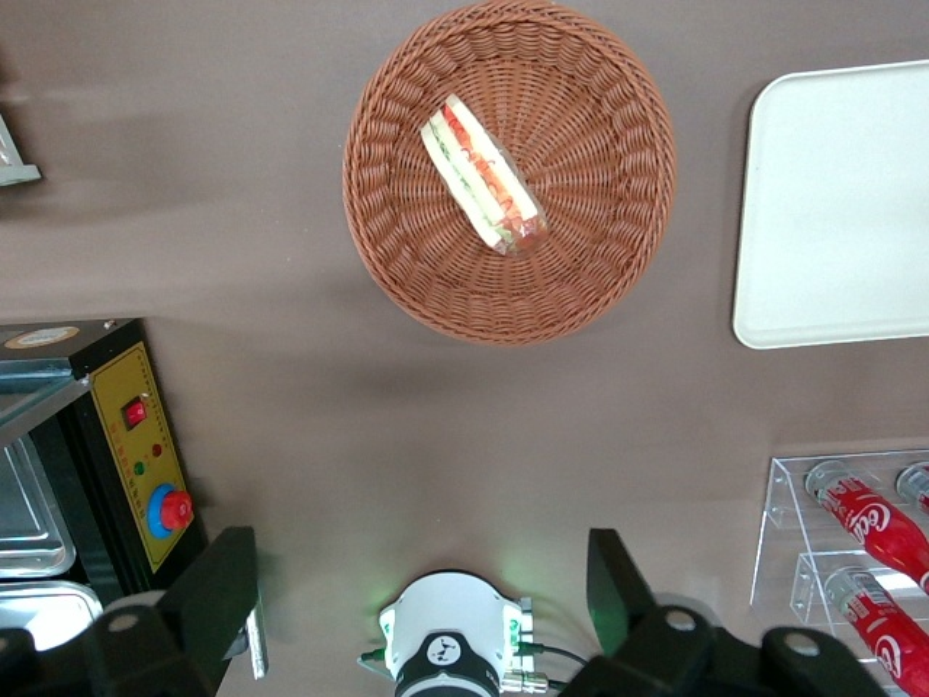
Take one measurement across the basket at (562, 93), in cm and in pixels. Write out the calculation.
Actual size ≈ 28.8 cm
Edges: (343, 172), (674, 172)
Size in the image = 674 - 343 = 331 px
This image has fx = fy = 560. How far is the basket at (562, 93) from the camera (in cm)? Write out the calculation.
Depth = focal length × actual size / size in the image = 560 × 28.8 / 331 = 48.7 cm
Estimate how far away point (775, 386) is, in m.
0.626
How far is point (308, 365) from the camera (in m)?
0.620
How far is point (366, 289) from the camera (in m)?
0.588
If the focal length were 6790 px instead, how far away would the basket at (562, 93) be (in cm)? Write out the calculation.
Depth = focal length × actual size / size in the image = 6790 × 28.8 / 331 = 590.8 cm
